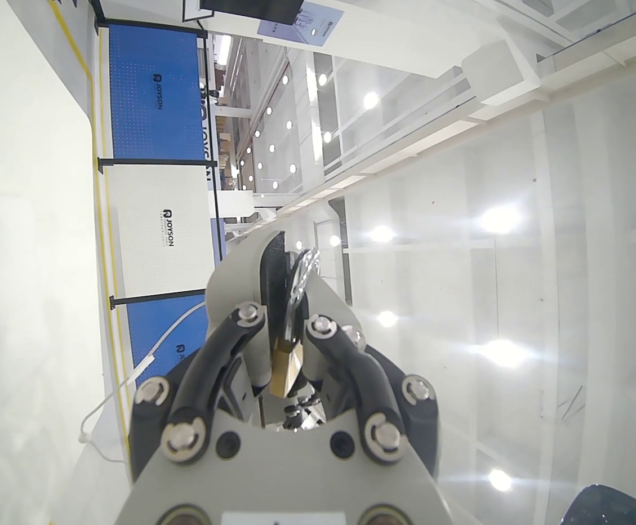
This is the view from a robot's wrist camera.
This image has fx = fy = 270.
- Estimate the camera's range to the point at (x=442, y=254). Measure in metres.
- It's about 5.512 metres away.
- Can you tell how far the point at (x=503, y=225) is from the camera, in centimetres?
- Looks like 454.4 centimetres.
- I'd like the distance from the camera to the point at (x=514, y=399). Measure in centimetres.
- It's about 475.8 centimetres away.
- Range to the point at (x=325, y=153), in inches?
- It's 308.6 inches away.
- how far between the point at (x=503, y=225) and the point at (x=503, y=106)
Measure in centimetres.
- My estimate is 178.8 centimetres.
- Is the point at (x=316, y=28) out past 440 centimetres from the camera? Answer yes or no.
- No.
